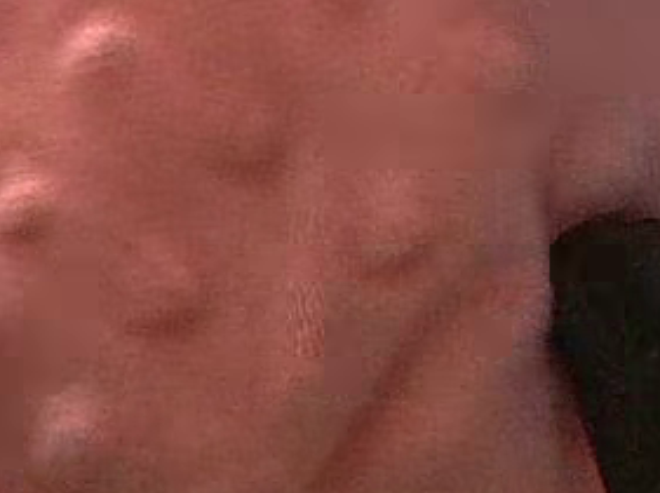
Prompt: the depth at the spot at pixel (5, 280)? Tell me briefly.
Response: The camera is 3.9 inches from the spot at pixel (5, 280).

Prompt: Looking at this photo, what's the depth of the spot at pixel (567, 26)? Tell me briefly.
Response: Depth: 3.7 inches.

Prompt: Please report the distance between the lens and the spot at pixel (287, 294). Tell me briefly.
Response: Approximately 3.6 inches.

